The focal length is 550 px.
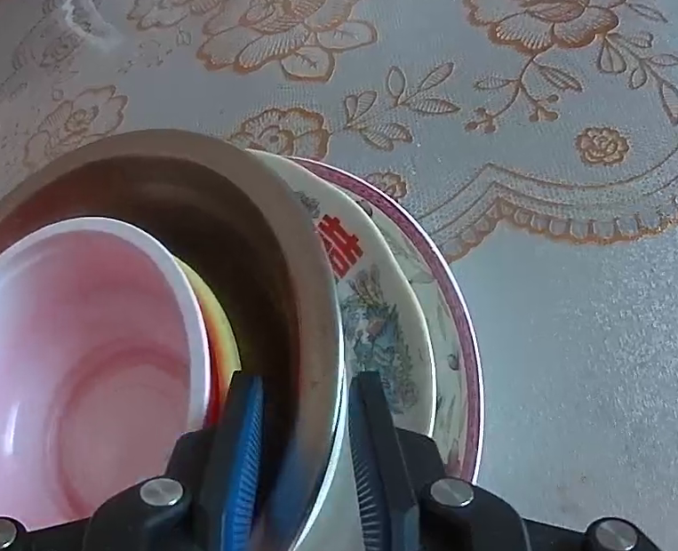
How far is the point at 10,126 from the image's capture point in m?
0.358

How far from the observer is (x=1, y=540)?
2.39 inches

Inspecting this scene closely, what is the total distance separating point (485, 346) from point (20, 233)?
168mm

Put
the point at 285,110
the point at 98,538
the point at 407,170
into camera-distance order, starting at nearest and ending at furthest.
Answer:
the point at 98,538, the point at 407,170, the point at 285,110

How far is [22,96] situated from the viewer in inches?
14.78

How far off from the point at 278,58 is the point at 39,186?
0.531 ft

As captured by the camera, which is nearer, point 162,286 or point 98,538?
point 98,538

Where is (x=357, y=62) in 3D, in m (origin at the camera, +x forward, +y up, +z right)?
(0.261, 0.107, 0.010)

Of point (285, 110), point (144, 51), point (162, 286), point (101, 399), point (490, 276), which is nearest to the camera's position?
point (162, 286)

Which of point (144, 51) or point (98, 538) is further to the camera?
point (144, 51)

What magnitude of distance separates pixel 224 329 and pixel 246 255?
21 mm

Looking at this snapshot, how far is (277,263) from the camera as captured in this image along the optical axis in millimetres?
124

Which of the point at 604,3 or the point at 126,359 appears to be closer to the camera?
the point at 126,359

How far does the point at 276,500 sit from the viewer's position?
101mm

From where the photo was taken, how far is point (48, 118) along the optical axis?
33.9 centimetres

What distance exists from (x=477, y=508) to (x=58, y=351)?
142 millimetres

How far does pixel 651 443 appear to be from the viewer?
14.5 cm

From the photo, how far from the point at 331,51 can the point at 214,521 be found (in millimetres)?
252

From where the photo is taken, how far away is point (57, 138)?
321mm

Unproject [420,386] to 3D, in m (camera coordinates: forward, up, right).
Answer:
(0.135, -0.028, 0.021)

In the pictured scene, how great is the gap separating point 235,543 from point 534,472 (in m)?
0.112

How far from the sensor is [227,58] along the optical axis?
0.300m

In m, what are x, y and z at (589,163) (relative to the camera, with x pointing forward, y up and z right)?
(0.196, 0.043, 0.099)
